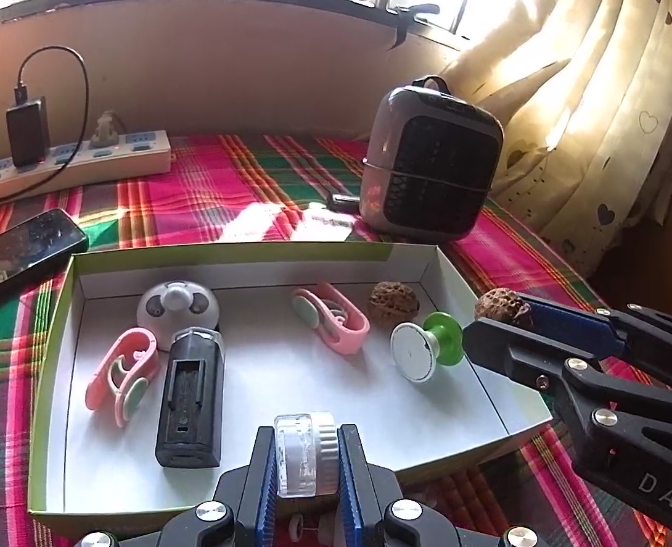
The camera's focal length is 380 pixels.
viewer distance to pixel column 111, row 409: 147 mm
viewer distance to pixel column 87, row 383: 139 mm
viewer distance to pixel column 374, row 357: 216 mm
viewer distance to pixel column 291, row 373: 193 mm
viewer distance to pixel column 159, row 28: 374 mm
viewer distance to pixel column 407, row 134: 278 mm
